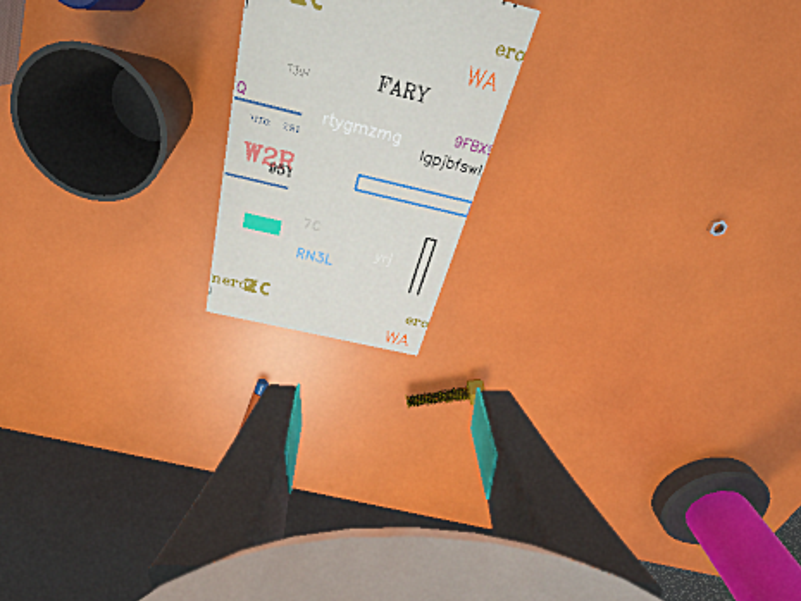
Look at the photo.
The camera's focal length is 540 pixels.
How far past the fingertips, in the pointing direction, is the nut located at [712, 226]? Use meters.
0.249 meters.

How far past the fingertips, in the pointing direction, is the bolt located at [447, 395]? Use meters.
0.231 meters.

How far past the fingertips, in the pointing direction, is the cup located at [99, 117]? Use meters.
0.225 meters.

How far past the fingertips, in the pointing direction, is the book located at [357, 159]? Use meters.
0.228 meters.

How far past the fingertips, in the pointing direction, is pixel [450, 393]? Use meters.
0.232 meters.

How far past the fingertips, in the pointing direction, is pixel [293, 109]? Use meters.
0.229 meters.

